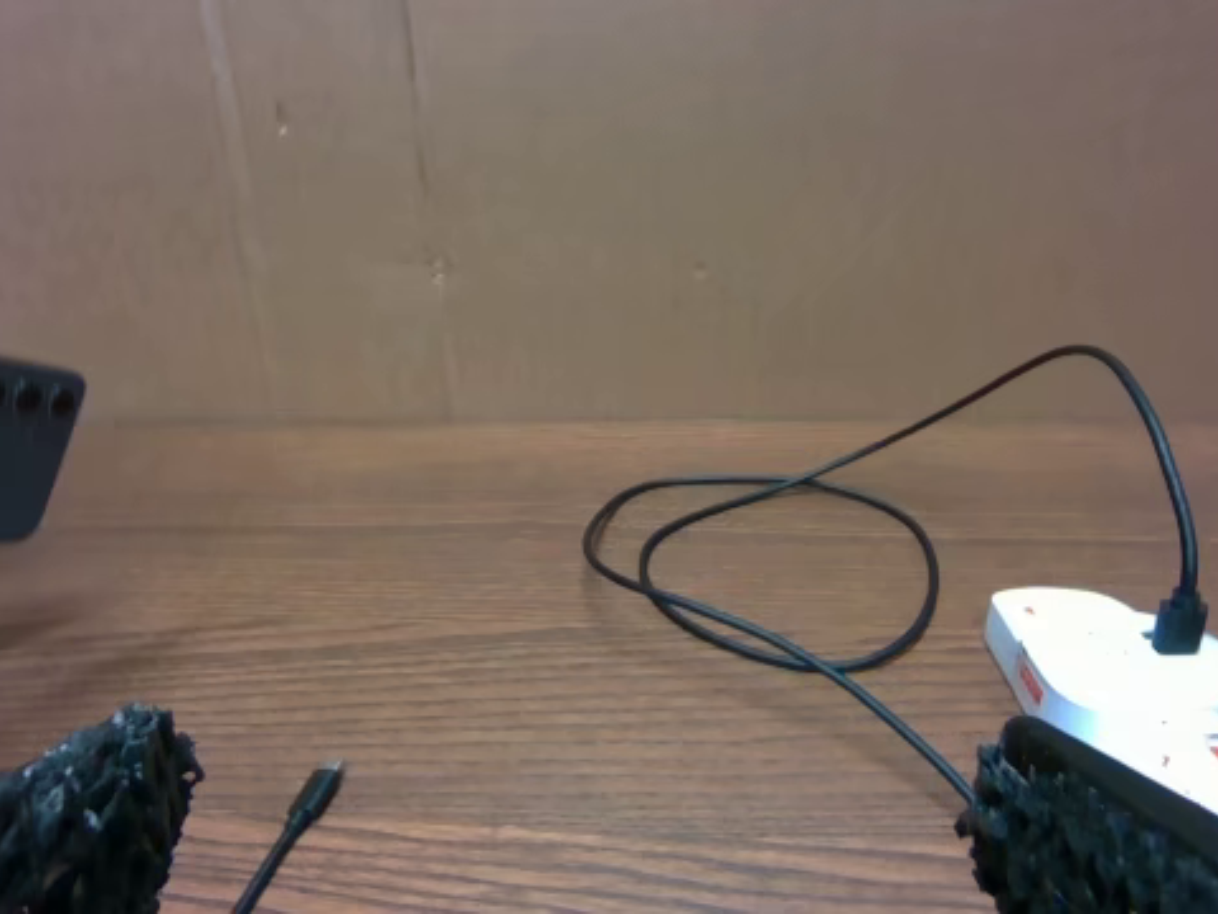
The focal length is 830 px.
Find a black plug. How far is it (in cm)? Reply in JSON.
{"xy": [1178, 623], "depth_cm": 28.5}
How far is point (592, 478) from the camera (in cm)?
54.5
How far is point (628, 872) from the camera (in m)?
0.280
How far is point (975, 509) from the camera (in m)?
0.484
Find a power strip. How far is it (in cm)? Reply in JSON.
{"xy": [1150, 707], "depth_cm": 26.7}
